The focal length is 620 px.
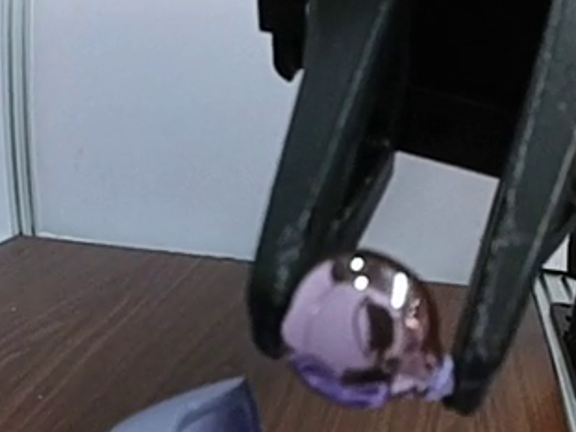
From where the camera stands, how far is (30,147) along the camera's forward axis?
89.1 centimetres

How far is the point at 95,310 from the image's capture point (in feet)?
2.016

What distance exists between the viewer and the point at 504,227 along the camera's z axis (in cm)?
6.8

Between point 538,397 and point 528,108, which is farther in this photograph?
point 538,397

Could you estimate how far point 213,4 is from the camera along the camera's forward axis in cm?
77.2

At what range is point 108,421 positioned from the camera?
0.425m

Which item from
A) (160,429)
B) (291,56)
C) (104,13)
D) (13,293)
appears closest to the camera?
(160,429)

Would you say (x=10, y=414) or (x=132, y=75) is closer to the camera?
(x=10, y=414)

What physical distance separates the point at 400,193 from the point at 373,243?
0.240ft

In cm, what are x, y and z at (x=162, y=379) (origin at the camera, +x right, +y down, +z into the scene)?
(-10.4, 13.1, 49.0)

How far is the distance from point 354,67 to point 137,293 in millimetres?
614

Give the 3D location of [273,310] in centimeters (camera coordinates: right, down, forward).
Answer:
(-0.2, 1.1, 7.2)

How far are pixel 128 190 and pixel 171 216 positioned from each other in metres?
0.074

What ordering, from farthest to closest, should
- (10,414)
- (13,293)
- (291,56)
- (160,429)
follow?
(13,293) → (10,414) → (291,56) → (160,429)

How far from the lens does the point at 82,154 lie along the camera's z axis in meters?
0.871

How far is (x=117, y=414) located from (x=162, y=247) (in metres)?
0.454

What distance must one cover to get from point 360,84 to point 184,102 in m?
0.760

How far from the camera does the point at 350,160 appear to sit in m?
0.081

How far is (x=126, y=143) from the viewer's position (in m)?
0.848

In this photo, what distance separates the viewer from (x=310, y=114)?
0.079m

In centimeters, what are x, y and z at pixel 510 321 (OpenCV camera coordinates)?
(2.5, 1.2, 6.6)

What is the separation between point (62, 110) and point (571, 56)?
0.881m

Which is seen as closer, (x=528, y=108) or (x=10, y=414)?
(x=528, y=108)
